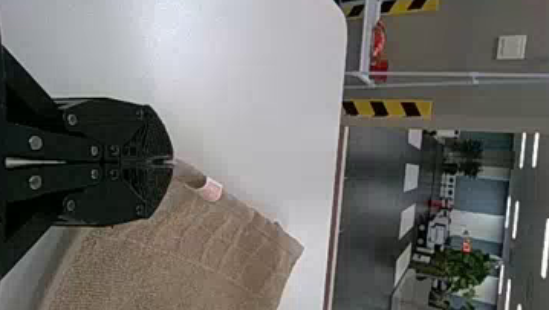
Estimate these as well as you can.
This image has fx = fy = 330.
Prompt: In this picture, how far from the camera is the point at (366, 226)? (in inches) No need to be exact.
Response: Roughly 160 inches from the viewpoint.

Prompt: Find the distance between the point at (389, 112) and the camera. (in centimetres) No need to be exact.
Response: The point at (389, 112) sits about 202 centimetres away.

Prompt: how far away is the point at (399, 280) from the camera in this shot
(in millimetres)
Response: Somewhere near 6562 millimetres.

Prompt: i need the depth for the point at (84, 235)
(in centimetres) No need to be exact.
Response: 22 centimetres from the camera.

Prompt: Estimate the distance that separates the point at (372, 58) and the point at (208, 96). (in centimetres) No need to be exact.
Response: They're about 171 centimetres apart.

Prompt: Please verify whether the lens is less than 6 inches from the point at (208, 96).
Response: No

